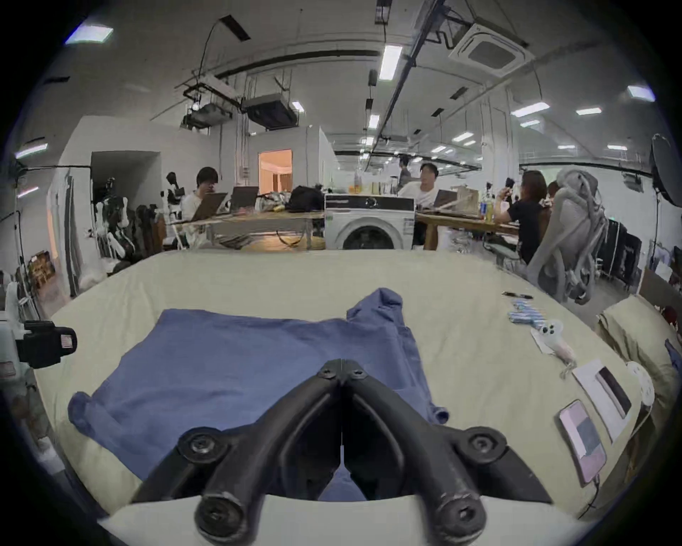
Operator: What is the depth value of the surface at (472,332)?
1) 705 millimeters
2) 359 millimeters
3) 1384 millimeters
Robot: 2)
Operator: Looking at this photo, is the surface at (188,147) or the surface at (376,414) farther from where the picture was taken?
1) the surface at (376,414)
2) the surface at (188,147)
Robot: 2)
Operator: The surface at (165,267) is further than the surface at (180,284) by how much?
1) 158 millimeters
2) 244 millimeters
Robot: 1)
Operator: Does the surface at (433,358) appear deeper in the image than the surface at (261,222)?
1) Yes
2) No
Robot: 2)
